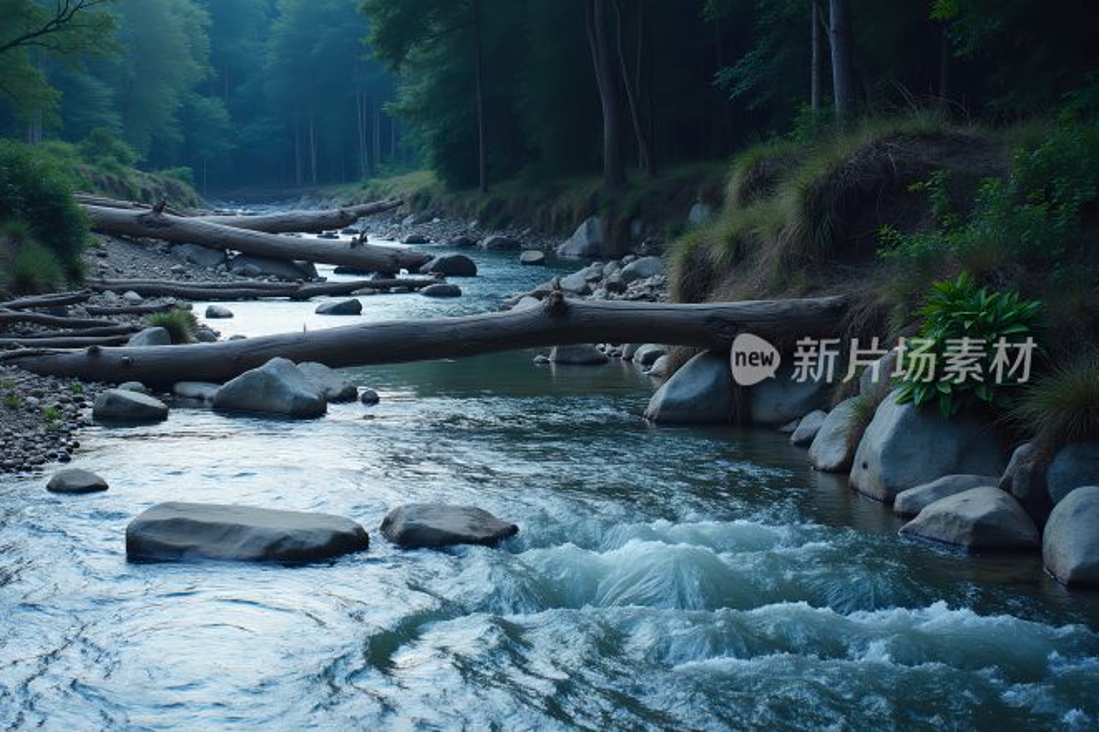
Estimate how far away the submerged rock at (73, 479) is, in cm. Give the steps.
Edge pixels: (46, 485), (108, 485)
Real size ≈ 41.3 cm
Size in the image = 108 - 46 = 62 px
Focal length ≈ 1150 px
Distance from the camera = focal length * real size / size in the image = 1150 * 41.3 / 62 = 766.0 cm
